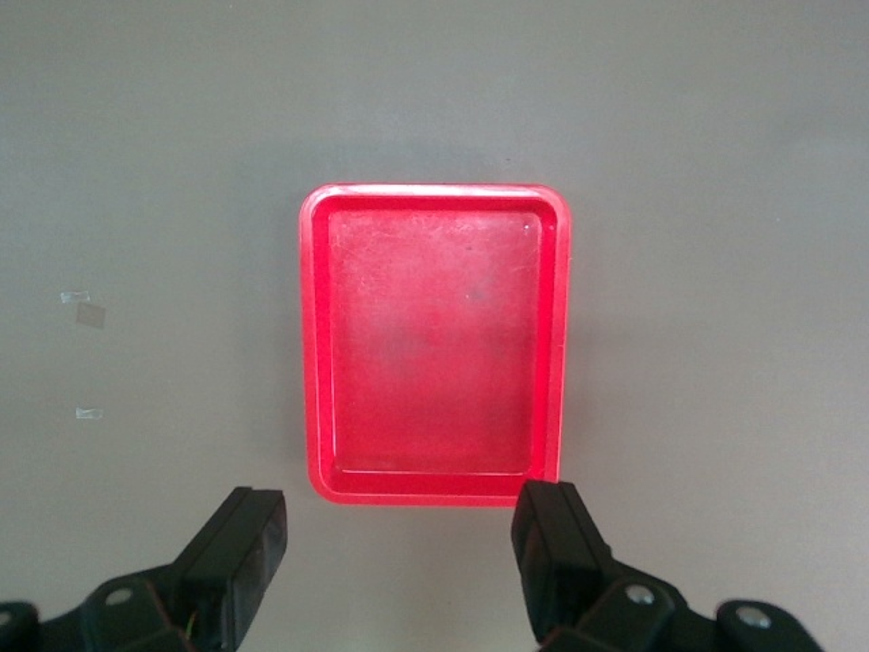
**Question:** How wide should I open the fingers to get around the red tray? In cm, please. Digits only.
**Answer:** 26.2

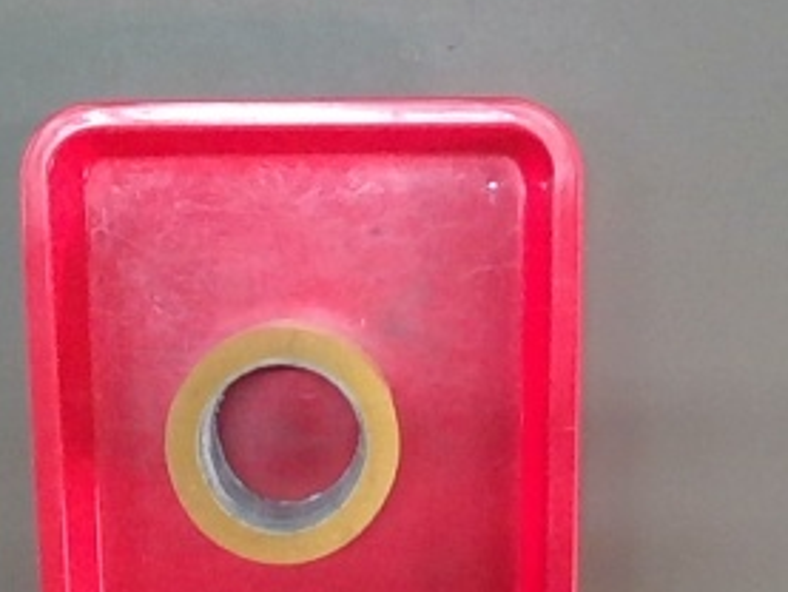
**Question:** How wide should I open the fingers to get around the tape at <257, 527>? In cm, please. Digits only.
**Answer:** 10.9

